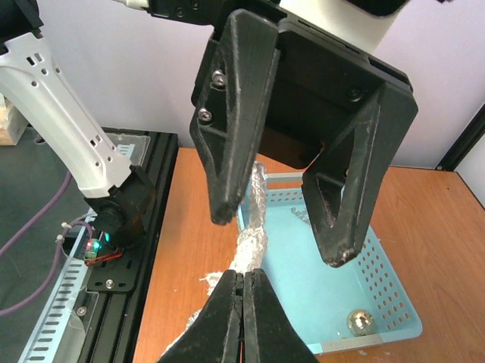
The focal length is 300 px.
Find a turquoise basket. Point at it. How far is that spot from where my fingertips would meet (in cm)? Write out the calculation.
Where the fingertips would meet: pixel (246, 280), depth ≈ 9.6 cm
Turquoise basket: pixel (317, 294), depth ≈ 47.8 cm
Ahead = object depth - fingertip depth = 47.8 - 9.6 = 38.2 cm
Right of the fingertips ≈ 12.0 cm
Down from the fingertips ≈ 15.3 cm
Total distance = √(ahead² + right² + down²) = √(38.2² + 12.0² + 15.3²) = 42.9 cm
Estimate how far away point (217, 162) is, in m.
0.124
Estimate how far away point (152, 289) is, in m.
0.460
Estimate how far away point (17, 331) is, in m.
0.402
